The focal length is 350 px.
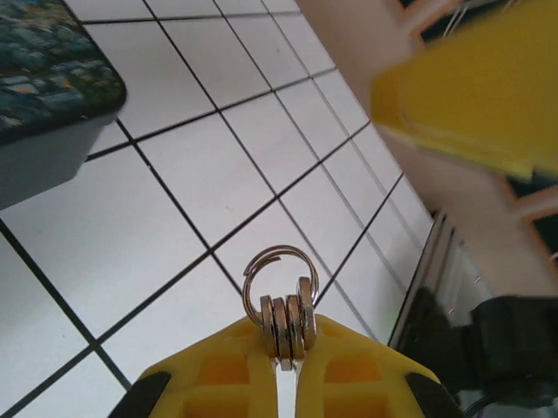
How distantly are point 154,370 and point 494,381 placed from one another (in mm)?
333

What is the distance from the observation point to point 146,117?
0.271 metres

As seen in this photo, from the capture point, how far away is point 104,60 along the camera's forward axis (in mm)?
163

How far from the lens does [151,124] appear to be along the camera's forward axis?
0.890 ft

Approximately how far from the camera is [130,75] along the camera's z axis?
0.902 feet

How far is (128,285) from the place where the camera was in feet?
0.708

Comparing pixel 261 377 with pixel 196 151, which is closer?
pixel 261 377

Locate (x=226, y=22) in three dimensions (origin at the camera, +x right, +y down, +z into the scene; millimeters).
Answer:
(-58, -216, 391)

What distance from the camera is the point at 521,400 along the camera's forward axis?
27.9 cm

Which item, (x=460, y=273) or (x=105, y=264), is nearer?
(x=105, y=264)

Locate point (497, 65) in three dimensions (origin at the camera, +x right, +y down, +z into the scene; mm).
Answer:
(44, -29, 68)

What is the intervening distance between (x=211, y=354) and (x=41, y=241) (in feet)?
0.561

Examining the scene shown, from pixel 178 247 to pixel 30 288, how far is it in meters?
0.091

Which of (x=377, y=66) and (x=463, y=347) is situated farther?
(x=377, y=66)

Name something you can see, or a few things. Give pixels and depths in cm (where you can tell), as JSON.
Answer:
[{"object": "key", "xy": [283, 326], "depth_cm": 7.0}, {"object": "small ring", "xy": [278, 270]}]

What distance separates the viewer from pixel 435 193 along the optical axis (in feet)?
1.994

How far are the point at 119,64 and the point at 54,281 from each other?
0.175 meters

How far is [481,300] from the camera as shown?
1.919 feet
